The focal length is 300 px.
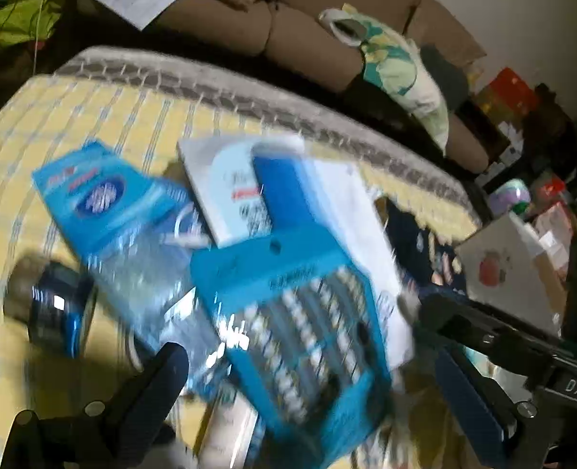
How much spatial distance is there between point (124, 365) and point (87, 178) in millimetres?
123

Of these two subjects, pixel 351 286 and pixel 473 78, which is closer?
pixel 351 286

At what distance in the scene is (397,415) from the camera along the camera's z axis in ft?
0.60

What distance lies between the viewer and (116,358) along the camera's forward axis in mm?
134

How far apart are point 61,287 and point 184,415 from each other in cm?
9.3

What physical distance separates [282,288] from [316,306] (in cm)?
2.2

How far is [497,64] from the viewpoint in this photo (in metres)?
1.52

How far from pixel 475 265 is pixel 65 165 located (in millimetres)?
483

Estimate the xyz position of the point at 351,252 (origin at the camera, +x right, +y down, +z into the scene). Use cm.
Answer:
(4.5, 1.2, 20.8)

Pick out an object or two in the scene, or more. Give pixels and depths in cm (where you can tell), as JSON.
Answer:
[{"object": "white-and-blue packet", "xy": [275, 192], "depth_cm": 19.8}, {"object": "blue card pack", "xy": [97, 187], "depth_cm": 16.2}, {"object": "yellow checked tablecloth", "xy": [1, 202]}, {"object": "small dark round tin", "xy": [54, 307]}, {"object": "sofa", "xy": [275, 15], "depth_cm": 78.1}]

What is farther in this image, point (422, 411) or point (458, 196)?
point (458, 196)

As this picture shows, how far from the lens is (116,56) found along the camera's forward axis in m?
0.28

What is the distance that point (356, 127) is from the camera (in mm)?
478

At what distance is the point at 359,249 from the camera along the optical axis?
0.21 metres

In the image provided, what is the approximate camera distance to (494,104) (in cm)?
147.5

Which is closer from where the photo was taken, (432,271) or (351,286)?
(351,286)

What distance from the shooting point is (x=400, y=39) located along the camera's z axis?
100.2 centimetres

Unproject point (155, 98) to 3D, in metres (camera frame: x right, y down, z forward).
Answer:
(-0.142, -0.146, 0.270)
